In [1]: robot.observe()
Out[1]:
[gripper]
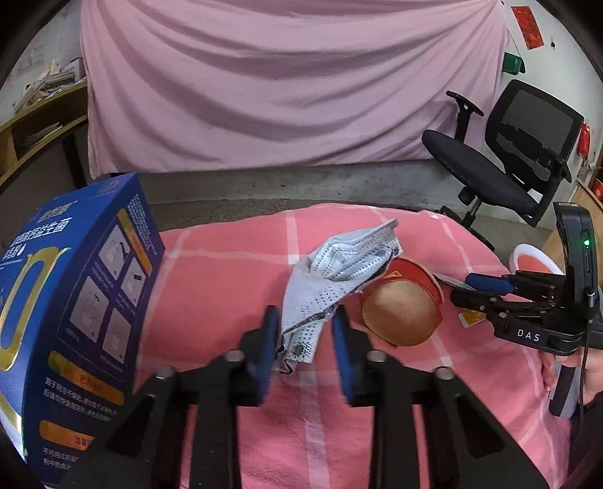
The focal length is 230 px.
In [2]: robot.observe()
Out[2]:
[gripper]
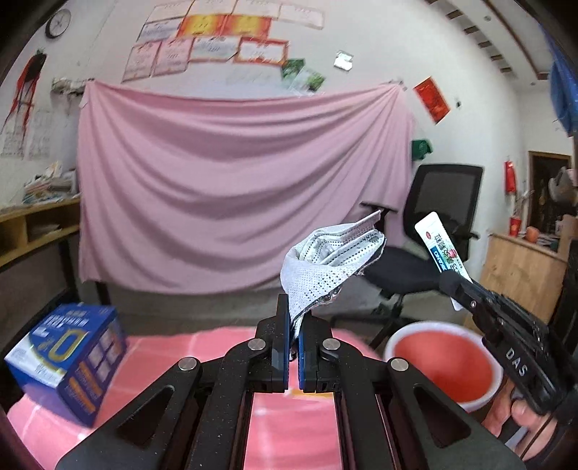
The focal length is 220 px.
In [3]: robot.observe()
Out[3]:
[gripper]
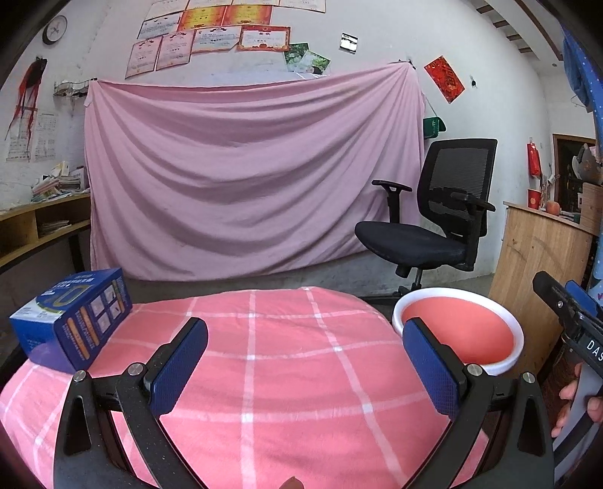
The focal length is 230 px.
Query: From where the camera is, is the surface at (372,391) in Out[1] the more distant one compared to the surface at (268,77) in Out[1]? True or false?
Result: false
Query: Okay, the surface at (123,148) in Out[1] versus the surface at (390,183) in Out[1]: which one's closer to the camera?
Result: Looks like the surface at (123,148) in Out[1].
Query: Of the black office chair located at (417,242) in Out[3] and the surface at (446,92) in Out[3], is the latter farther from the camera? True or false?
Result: true
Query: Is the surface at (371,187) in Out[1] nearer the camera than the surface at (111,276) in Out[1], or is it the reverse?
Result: That would be the surface at (111,276) in Out[1].
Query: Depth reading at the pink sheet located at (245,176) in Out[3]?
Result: It's 0.985 meters away.
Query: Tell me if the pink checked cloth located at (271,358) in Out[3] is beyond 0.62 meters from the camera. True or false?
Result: false
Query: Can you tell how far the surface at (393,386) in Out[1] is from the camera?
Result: It's 0.060 meters away.
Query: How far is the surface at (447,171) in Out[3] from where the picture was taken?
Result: Depth: 0.903 meters.
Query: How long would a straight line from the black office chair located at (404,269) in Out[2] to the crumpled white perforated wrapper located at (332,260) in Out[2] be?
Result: ~0.753 meters
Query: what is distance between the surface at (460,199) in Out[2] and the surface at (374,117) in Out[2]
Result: Close to 0.662 meters.
